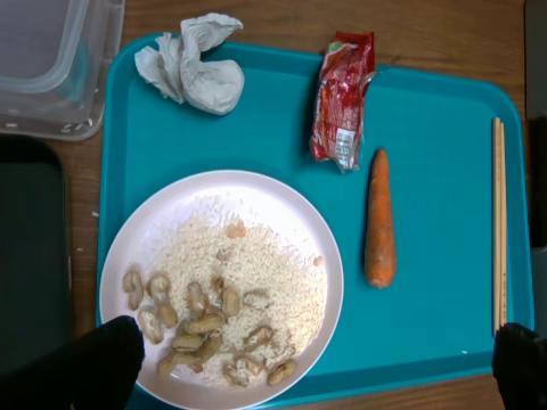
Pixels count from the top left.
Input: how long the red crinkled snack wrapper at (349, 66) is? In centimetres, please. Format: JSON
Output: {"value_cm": 11.6}
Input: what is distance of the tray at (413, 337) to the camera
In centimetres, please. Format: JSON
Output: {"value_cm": 36.1}
